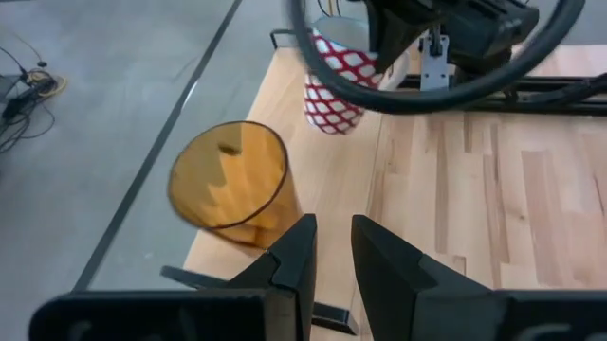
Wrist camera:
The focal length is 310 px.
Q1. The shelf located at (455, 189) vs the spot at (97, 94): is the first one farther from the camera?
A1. no

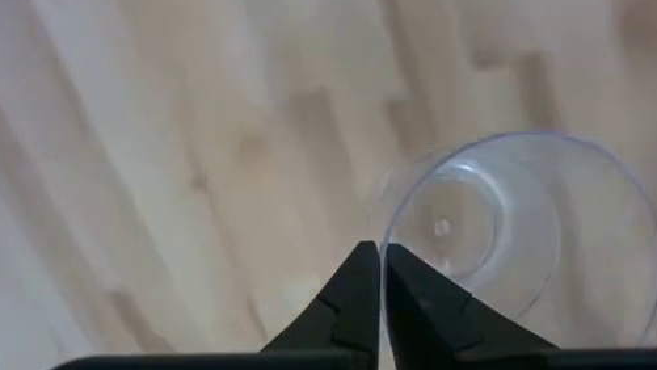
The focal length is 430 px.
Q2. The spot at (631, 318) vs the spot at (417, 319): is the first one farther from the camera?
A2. yes

